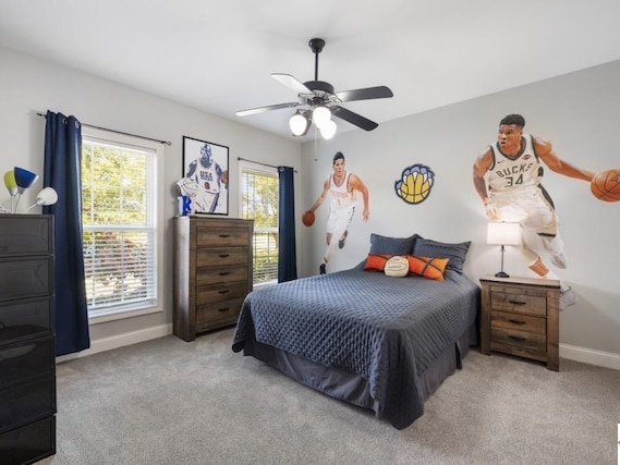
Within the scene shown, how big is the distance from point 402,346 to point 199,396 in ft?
4.75

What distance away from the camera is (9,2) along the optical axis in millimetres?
2055

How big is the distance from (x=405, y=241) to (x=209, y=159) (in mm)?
2600

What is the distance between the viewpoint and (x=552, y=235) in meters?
2.86

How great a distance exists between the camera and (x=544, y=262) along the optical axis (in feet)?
9.51

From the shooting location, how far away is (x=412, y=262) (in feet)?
10.8

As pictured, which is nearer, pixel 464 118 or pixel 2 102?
pixel 2 102

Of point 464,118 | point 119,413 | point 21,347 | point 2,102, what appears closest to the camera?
point 21,347

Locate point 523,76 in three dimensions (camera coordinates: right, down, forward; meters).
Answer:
(2.01, -1.47, 2.85)

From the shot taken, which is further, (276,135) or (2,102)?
(276,135)

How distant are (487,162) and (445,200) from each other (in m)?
0.59

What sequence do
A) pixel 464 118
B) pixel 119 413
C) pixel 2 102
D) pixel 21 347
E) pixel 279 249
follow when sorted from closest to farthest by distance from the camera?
pixel 21 347 → pixel 119 413 → pixel 2 102 → pixel 464 118 → pixel 279 249

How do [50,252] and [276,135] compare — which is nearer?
[50,252]

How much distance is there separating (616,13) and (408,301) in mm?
2381

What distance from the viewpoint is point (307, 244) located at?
5067 millimetres

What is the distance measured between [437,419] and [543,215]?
2217mm

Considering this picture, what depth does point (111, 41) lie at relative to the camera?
8.06ft

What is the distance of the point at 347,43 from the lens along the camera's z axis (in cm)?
238

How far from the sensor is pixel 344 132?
451cm

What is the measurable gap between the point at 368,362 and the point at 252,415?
2.65ft

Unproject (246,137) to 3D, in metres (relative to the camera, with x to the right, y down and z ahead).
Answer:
(-0.86, -1.31, 4.33)

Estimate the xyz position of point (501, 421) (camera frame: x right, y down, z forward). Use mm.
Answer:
(1157, 1139, 1826)

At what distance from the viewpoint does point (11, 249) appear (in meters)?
1.62
